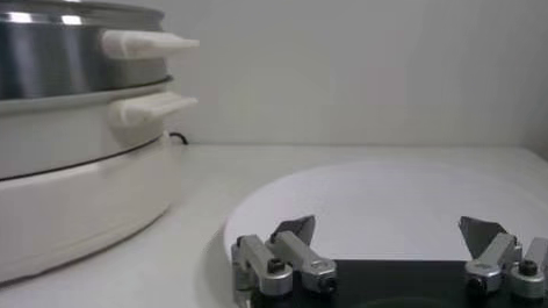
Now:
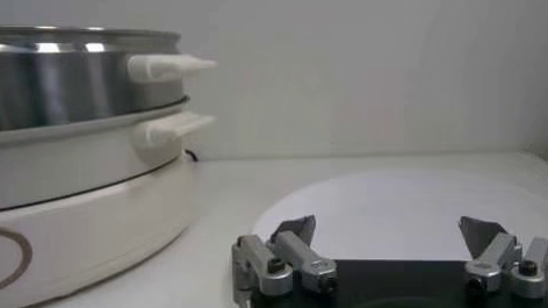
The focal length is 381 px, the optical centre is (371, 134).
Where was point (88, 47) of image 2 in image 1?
[64, 19]
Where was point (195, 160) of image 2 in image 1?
[185, 143]
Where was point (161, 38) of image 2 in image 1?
[142, 14]
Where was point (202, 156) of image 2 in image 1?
[192, 139]
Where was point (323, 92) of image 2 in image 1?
[317, 78]
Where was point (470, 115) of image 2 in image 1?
[466, 107]
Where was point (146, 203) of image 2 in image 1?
[123, 184]
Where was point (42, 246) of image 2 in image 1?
[3, 225]
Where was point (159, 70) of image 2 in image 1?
[135, 47]
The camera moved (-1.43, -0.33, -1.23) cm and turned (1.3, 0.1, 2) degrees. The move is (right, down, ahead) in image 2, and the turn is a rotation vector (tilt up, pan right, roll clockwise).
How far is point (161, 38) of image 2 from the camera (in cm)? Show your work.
In image 1: (142, 14)
Lens distortion: small
With the camera's turn undone = (142, 14) rotated by (-1.3, -0.1, -2) degrees = (139, 31)
Parallax in x = 139 - 161 = -22 px
Pixels from centre = 139 - 371 = -232 px
Depth = (focal length * move right - pixels from centre * move ahead) / parallax = (381 * (-1.43) - (-232) * (-1.23)) / (-22) = (-544.83 - 285.36) / (-22) = -830.19 / (-22) = 37.7 cm
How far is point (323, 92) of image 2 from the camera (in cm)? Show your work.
In image 1: (317, 78)
Lens distortion: small
With the camera's turn undone = (317, 78) rotated by (-1.3, -0.1, -2) degrees = (315, 89)
Parallax in x = 315 - 323 = -8 px, too small to triangulate
Depth ~ 69.8 cm
